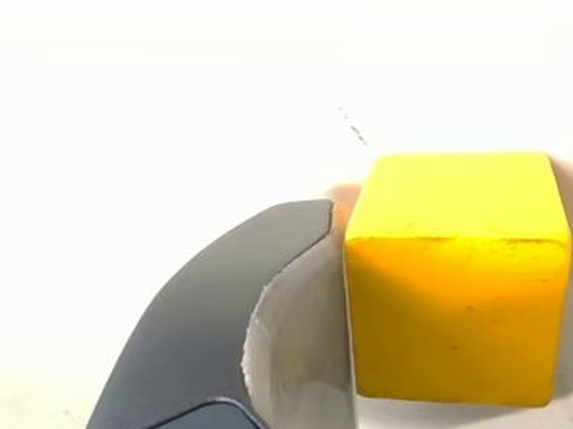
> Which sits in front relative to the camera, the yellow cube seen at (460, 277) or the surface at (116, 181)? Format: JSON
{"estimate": "yellow cube seen at (460, 277)"}
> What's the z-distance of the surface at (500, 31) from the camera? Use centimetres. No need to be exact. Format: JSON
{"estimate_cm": 13}
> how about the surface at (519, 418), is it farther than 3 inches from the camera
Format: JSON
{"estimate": true}
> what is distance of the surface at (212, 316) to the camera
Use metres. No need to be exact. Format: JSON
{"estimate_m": 0.09}
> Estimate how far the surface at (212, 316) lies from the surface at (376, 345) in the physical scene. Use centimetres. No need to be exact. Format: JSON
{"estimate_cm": 4}
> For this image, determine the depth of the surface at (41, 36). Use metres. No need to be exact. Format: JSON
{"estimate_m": 0.15}
